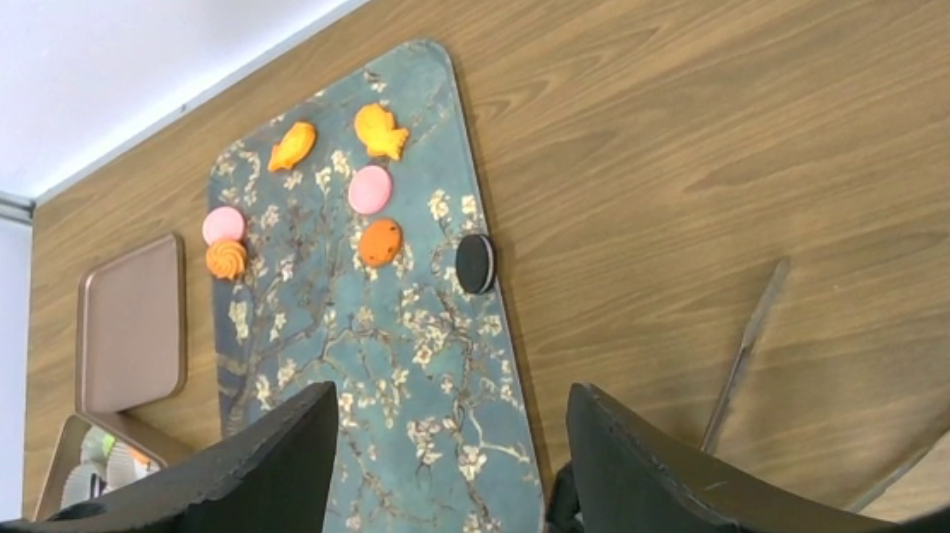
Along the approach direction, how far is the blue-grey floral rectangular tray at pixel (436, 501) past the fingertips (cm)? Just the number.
11.8
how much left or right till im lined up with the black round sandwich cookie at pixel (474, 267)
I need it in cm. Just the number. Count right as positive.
1.7
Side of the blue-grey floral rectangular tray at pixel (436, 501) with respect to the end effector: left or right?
left
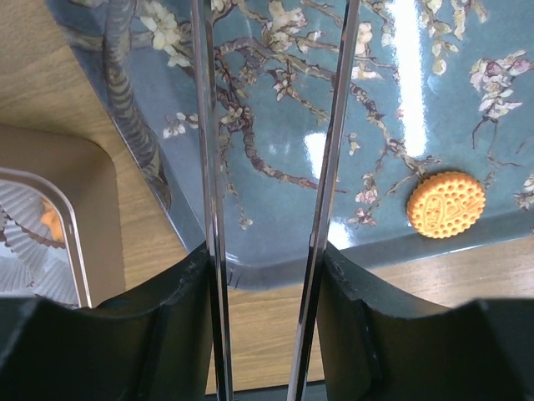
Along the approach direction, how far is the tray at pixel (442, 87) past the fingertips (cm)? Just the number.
8.4
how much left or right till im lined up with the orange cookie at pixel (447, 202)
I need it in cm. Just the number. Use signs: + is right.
11.7
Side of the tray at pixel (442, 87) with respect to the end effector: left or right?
right
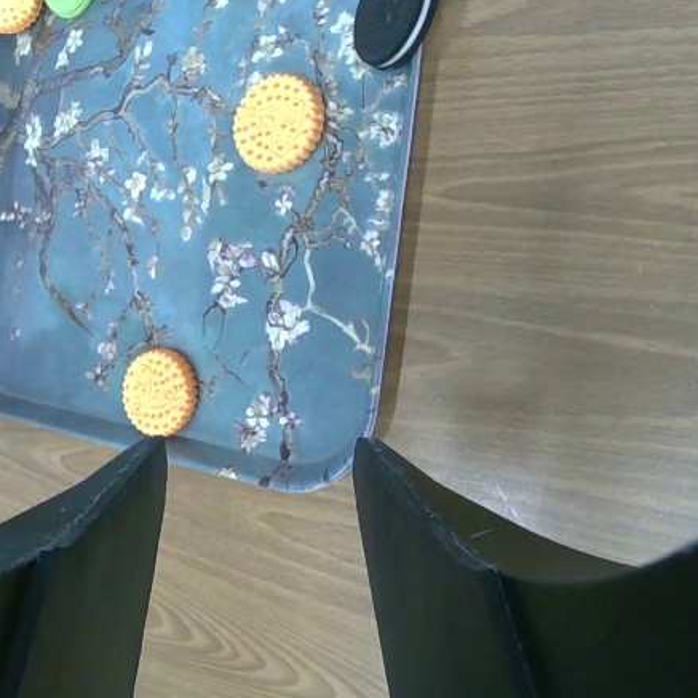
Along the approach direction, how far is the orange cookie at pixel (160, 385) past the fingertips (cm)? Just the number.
12.1
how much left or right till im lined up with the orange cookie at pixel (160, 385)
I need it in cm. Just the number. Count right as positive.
-5.3
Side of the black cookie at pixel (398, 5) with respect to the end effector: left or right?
right
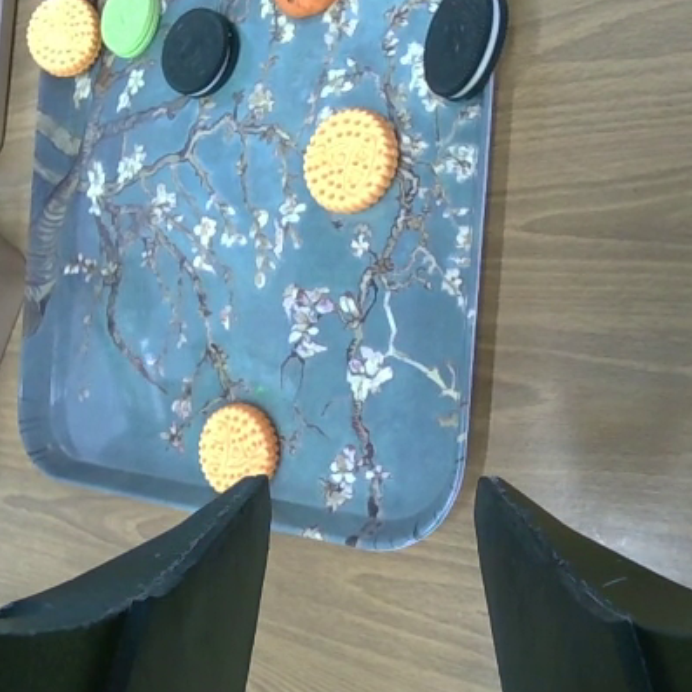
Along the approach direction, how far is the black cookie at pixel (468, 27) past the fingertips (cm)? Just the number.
20.8
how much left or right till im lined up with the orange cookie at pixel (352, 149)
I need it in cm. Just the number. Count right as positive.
-0.8
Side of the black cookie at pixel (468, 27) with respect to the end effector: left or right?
right
